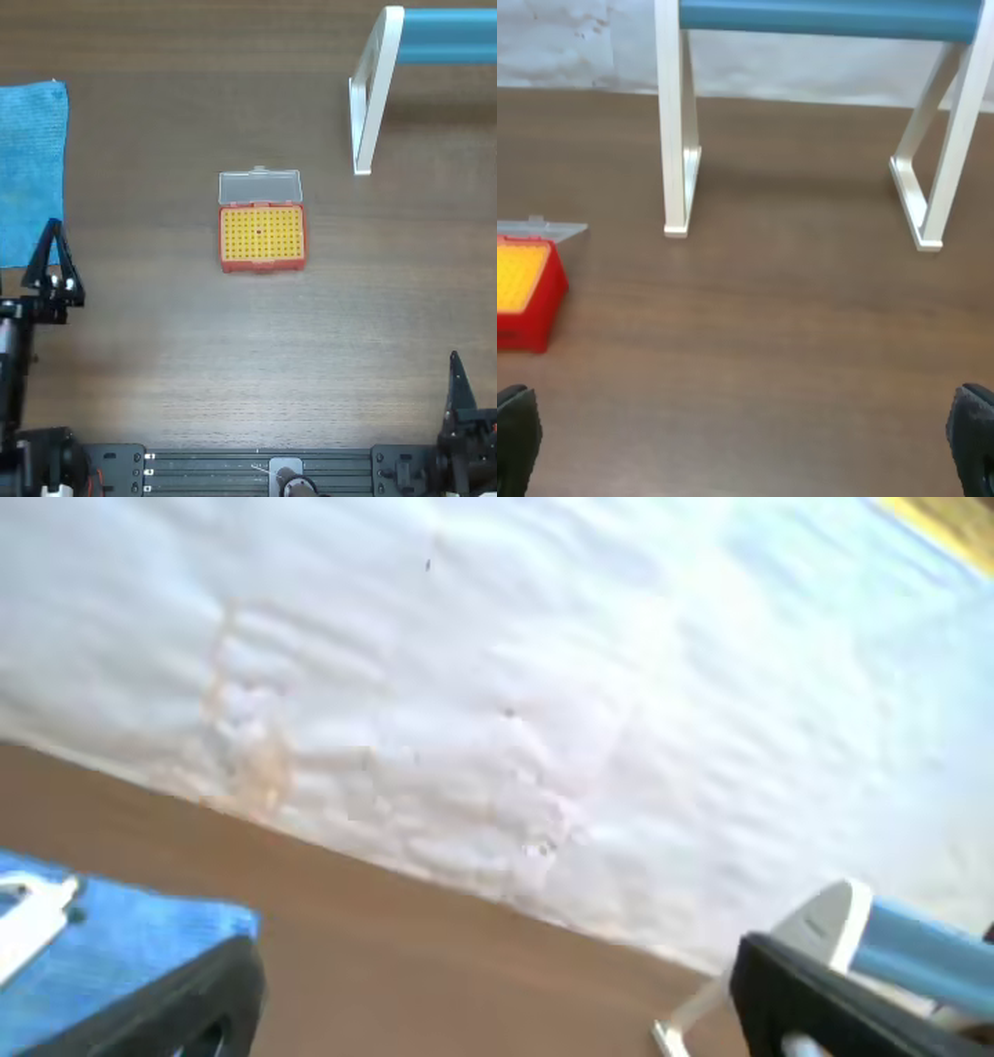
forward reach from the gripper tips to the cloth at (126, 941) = 197 mm
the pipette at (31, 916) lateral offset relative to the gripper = 339 mm to the left
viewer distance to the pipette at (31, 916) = 359 mm
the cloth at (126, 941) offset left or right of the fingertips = 288 mm to the left
